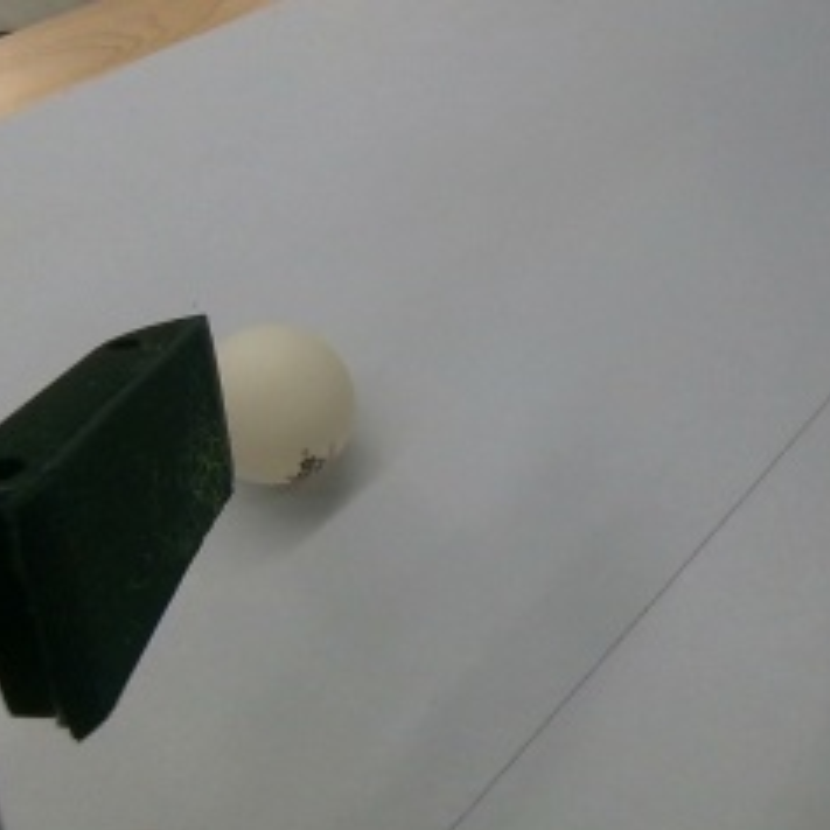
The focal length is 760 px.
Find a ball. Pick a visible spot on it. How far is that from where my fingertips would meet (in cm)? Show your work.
Where the fingertips would meet: at (540, 387), depth ≈ 10.8 cm
Ball: at (281, 372), depth ≈ 17.8 cm
Forward = object depth - fingertip depth = 17.8 - 10.8 = 7.0 cm
Right of the fingertips ≈ -5.8 cm
Down from the fingertips ≈ -0.6 cm
Straight-line distance = √(forward² + right² + down²) = √(7.0² + (-5.8)² + (-0.6)²) = 9.1 cm
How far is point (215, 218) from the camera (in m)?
0.259
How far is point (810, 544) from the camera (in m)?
0.195
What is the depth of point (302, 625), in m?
0.176
